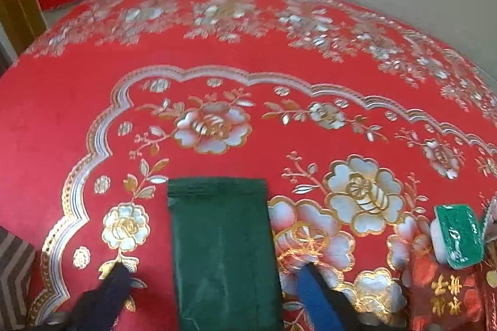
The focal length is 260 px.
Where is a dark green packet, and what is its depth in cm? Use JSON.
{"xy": [224, 275], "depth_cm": 11.2}
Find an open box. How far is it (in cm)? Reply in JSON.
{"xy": [8, 263], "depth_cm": 9.7}
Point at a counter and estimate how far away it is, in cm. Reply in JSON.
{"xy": [21, 126], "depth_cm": 17.3}
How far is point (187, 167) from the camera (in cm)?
14.7
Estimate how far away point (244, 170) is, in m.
0.146
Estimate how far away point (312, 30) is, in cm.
23.1
